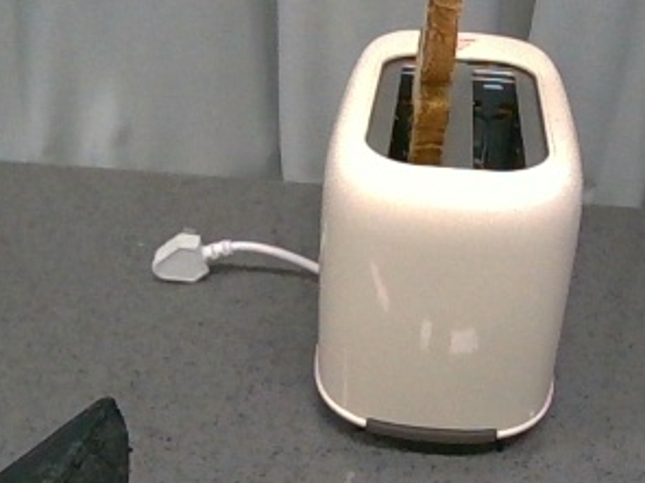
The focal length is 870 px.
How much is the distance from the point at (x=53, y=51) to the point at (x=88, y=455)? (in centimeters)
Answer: approx. 68.8 cm
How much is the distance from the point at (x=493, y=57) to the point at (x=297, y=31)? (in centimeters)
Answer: approx. 20.0 cm
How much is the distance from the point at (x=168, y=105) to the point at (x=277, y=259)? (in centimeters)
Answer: approx. 18.3 cm
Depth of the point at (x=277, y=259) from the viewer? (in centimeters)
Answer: approx. 63.7 cm
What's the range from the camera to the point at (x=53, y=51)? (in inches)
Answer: approx. 28.6 in
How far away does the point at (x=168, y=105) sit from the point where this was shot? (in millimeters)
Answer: approx. 733 mm
